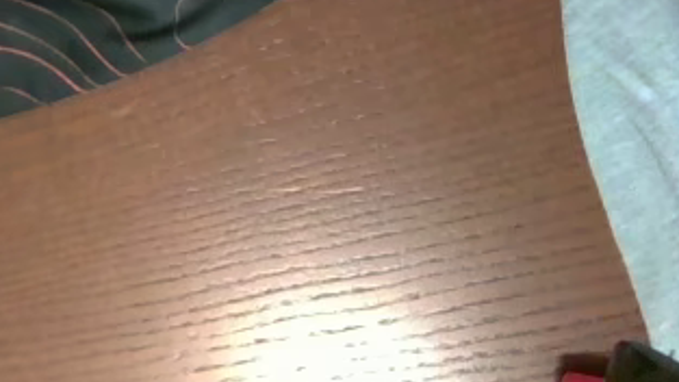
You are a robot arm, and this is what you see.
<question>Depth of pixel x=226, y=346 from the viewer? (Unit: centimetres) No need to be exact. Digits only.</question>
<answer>24</answer>
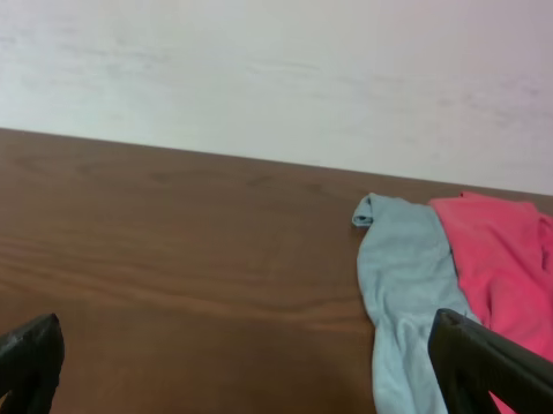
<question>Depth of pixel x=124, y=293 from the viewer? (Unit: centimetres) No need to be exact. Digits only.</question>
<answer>32</answer>
